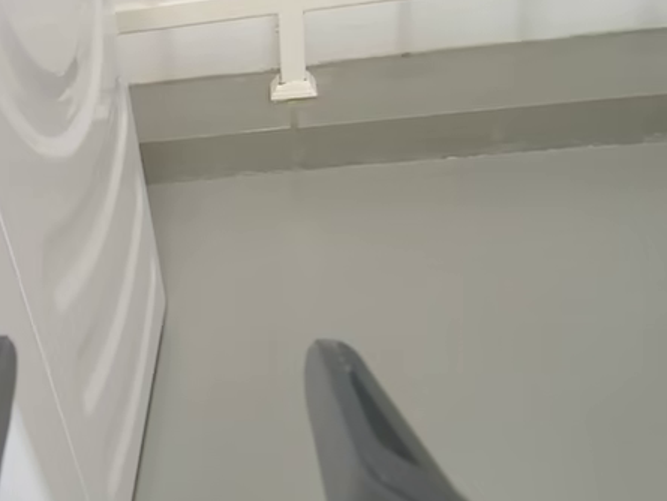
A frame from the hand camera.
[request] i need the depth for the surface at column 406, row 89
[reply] About 125.4 centimeters.
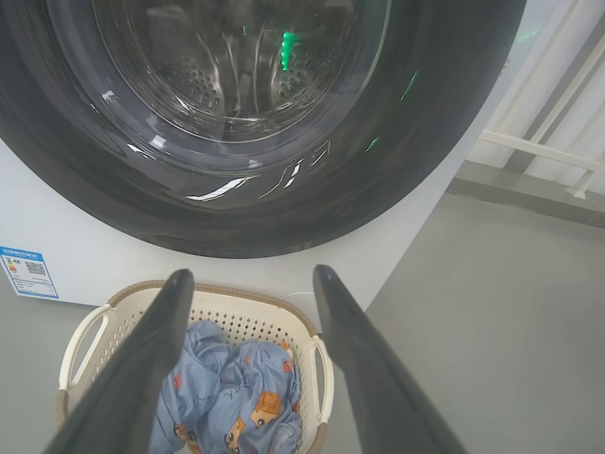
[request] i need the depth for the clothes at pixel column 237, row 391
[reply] About 39.6 centimeters.
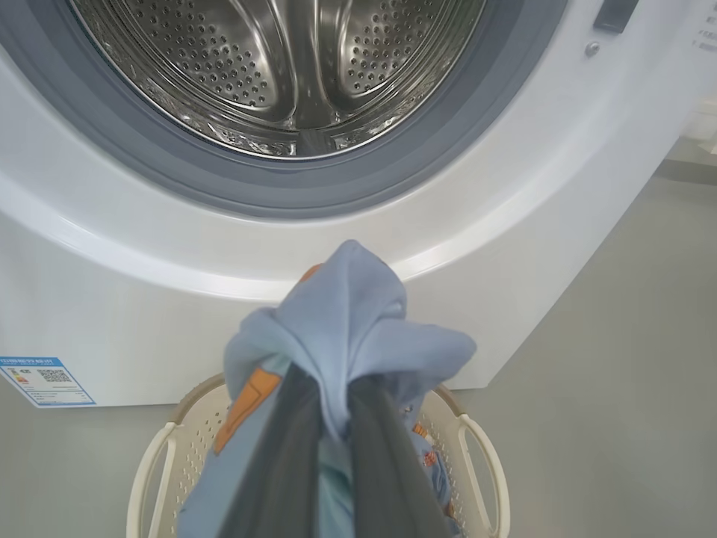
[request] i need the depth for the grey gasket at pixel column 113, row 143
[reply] About 23.9 centimeters.
